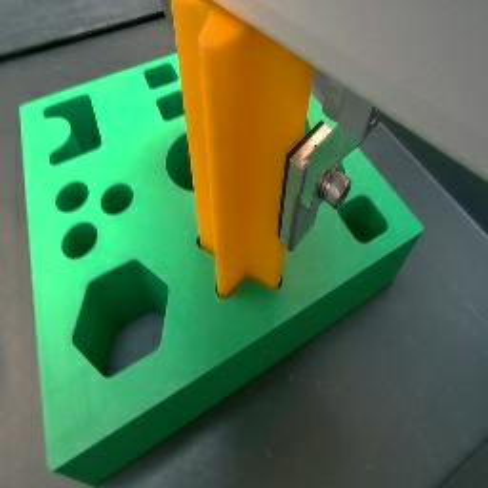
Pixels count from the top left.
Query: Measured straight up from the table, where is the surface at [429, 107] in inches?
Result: 6.5 inches
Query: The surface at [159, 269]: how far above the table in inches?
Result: 2.0 inches
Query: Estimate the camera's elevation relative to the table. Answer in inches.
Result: 7.9 inches
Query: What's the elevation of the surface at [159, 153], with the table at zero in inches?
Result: 1.9 inches
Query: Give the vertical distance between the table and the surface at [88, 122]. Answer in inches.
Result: 1.1 inches
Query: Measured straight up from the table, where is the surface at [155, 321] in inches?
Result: 0.0 inches
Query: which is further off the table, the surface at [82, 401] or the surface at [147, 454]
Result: the surface at [82, 401]
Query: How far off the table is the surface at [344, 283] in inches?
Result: 1.9 inches
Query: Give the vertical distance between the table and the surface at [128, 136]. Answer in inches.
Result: 1.9 inches
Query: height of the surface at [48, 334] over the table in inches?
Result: 2.0 inches
